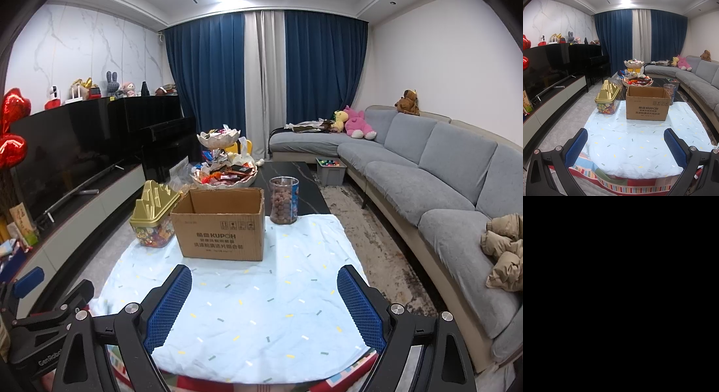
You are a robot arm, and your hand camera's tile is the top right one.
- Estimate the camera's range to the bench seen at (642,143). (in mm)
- ~375 mm
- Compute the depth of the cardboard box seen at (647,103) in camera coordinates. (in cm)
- ~45.4 cm
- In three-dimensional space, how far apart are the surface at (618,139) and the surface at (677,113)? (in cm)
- ~41.7 cm
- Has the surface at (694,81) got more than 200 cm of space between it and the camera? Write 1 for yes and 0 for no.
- 0
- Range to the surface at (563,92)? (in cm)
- ~120.8 cm
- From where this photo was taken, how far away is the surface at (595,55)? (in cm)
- ~242.8 cm
